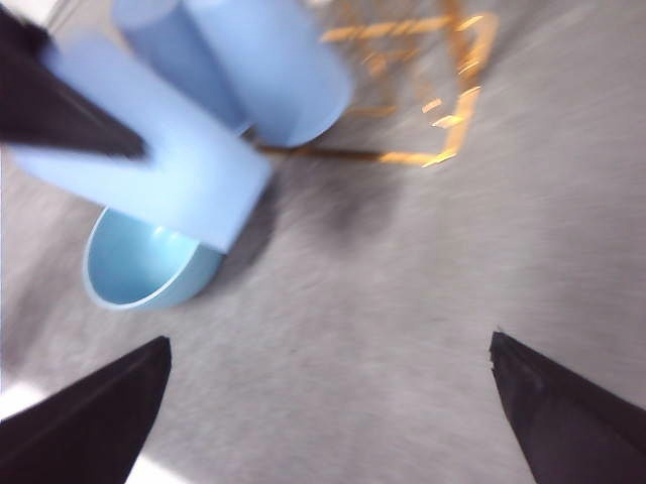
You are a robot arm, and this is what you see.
Quick one: point (261, 238) or point (371, 344), which is farther out from the camera? -> point (261, 238)
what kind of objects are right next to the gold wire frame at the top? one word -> Cups
the depth at point (103, 92)? -> 15.6 centimetres
Which is closest to the camera between the held cup seen at (151, 161) and the bowl seen at (140, 273)? -> the held cup
is point (74, 233) more distant from the lens than point (568, 100) -> yes
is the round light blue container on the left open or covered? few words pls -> open, no lid
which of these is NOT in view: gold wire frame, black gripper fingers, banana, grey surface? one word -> Banana
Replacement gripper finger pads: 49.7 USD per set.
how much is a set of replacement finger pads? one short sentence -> A set costs 49.7 USD.
